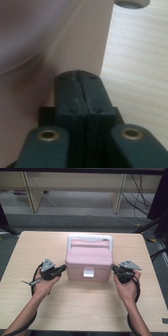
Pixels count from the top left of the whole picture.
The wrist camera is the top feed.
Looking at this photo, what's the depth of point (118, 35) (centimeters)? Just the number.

29.1

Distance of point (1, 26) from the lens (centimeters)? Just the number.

6.6

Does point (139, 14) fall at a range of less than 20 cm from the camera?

No.

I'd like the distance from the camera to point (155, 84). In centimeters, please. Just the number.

24.1

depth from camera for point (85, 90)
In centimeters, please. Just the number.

9.5

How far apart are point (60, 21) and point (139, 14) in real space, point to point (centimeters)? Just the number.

26.2

